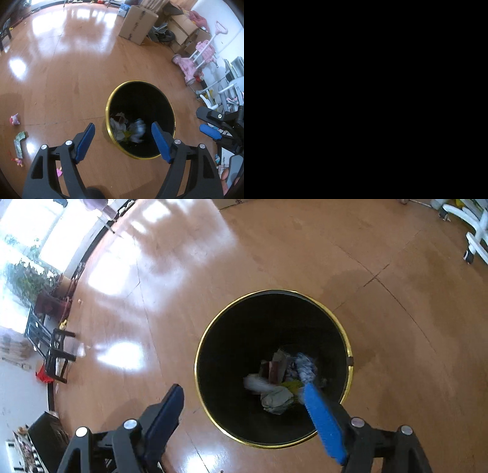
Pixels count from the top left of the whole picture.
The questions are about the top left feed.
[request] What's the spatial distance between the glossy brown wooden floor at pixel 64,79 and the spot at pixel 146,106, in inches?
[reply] 18.5 inches
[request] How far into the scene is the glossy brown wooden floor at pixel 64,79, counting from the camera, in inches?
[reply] 18.1 inches
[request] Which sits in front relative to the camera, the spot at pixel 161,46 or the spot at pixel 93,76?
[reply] the spot at pixel 93,76
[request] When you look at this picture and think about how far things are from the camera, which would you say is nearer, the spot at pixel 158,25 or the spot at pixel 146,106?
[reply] the spot at pixel 146,106
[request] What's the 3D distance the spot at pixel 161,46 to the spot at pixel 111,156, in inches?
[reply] 56.9 inches
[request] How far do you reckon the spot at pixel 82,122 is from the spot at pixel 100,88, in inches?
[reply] 8.5 inches
